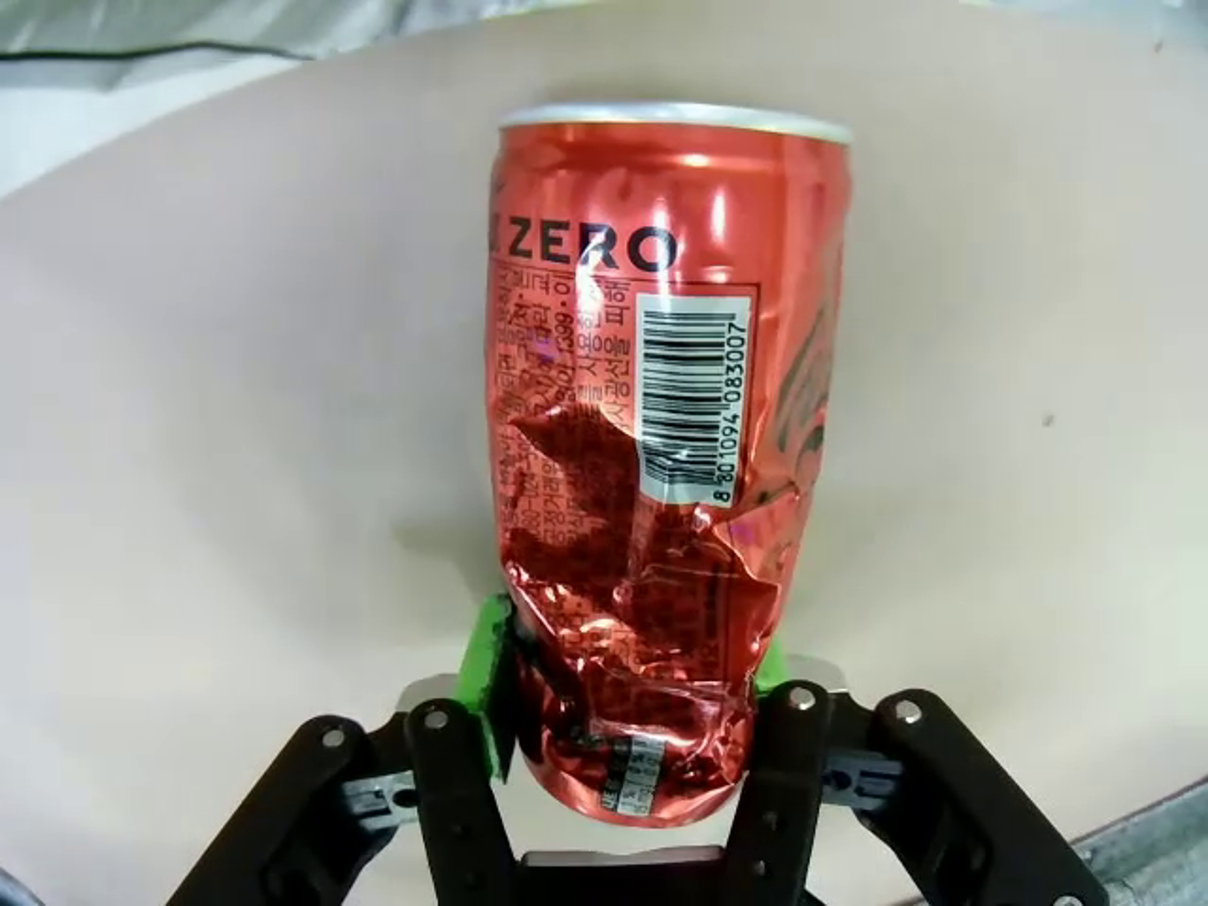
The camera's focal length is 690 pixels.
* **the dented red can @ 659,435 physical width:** 4.9 centimetres.
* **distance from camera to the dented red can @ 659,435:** 9.1 centimetres.
